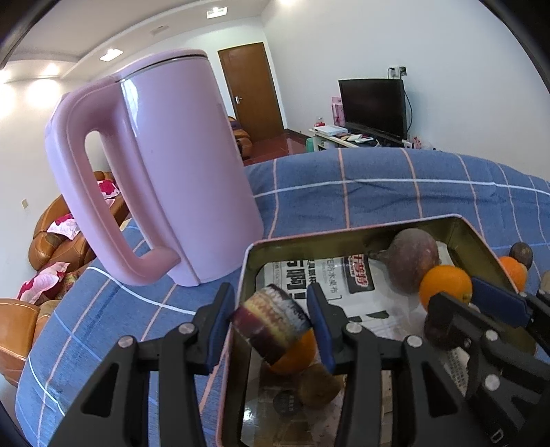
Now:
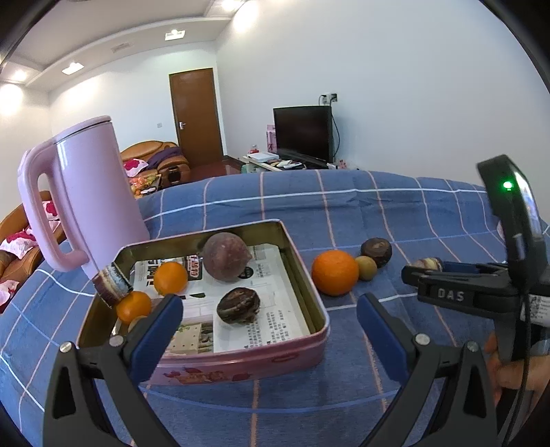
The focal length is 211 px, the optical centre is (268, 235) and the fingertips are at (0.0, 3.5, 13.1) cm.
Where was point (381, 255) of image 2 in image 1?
[529, 262]
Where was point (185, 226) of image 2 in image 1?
[316, 209]
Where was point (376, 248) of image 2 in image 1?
[524, 253]
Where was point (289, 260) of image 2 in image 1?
[462, 262]
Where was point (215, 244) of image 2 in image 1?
[418, 248]
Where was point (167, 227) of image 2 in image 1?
[289, 208]
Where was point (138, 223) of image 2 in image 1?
[249, 200]
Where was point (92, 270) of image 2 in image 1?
[185, 275]
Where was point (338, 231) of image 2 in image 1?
[487, 229]
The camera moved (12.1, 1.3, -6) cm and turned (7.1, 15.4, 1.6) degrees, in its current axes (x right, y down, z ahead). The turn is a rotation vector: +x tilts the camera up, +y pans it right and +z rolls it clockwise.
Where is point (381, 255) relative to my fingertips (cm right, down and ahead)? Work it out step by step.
Same point in image 1: (529, 262)
Lens distortion: too large to triangulate
Estimated depth ≈ 20.8 cm
Right of the camera ≈ 12.4 cm
Down from the camera ≈ 2.2 cm
Offset = (right, down, depth) − fingertips = (12.4, 2.2, 20.8) − (0.0, 3.5, 13.1) = (12.4, -1.3, 7.7) cm
Between the fingers? no
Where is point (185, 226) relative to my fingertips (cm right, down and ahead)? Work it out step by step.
Same point in image 1: (316, 209)
Lens distortion: too large to triangulate
Estimated depth ≈ 31.3 cm
Right of the camera ≈ -13.1 cm
Down from the camera ≈ -1.4 cm
Offset = (right, down, depth) − fingertips = (-13.1, -1.4, 31.3) − (0.0, 3.5, 13.1) = (-13.1, -4.9, 18.2) cm
Between the fingers? no
